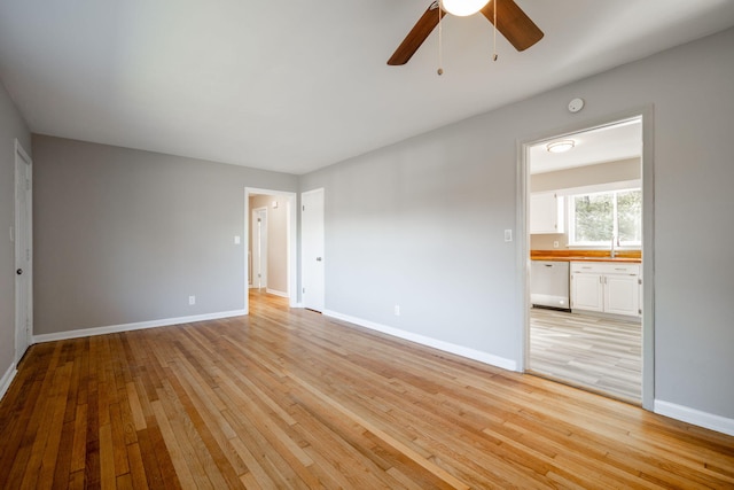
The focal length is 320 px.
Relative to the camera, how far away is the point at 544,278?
568 centimetres

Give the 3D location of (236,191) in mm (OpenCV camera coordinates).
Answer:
(-2142, -887, 5301)

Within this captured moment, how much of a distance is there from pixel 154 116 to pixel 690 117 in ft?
14.8

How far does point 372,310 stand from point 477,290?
1718mm

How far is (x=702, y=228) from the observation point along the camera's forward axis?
2.08 meters

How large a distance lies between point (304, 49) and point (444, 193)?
2.03 meters

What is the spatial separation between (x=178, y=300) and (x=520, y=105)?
5.02 metres

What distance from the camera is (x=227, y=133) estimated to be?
3.84 metres

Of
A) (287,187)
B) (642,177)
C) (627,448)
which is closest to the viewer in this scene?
(627,448)

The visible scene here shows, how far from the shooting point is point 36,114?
10.7ft

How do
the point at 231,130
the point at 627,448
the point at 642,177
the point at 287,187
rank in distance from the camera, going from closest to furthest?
the point at 627,448 → the point at 642,177 → the point at 231,130 → the point at 287,187

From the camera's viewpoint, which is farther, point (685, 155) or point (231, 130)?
point (231, 130)

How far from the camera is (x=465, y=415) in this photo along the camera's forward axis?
220cm

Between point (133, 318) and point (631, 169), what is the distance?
7702 mm

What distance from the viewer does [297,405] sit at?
234cm

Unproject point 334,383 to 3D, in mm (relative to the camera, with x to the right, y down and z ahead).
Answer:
(-274, 1164, 2701)

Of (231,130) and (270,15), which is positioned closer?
(270,15)

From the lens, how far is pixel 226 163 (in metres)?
5.20

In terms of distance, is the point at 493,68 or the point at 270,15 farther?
the point at 493,68

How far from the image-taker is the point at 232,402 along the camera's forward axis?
2381 mm

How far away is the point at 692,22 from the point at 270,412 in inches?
142

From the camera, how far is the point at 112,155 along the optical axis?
169 inches

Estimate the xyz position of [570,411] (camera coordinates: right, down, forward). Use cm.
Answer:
(143, 117, 227)
